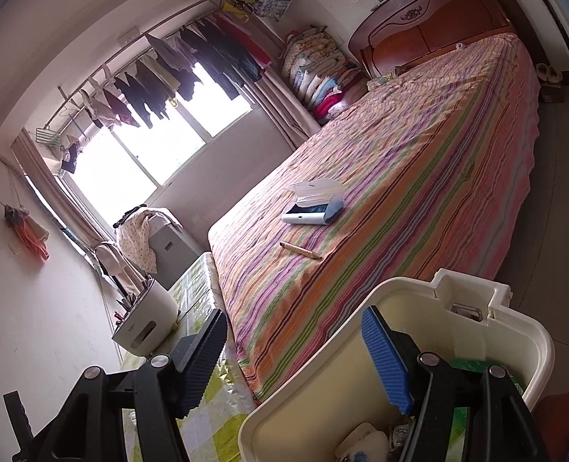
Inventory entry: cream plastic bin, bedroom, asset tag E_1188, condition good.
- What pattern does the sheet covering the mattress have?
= It has multicoloured stripes.
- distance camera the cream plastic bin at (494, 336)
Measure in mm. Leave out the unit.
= 123
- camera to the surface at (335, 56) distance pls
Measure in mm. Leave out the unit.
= 2173
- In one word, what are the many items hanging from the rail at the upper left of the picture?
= Clothes
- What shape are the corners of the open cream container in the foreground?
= Rounded
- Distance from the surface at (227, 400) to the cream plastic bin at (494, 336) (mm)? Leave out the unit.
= 275
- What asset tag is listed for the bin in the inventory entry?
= E_1188
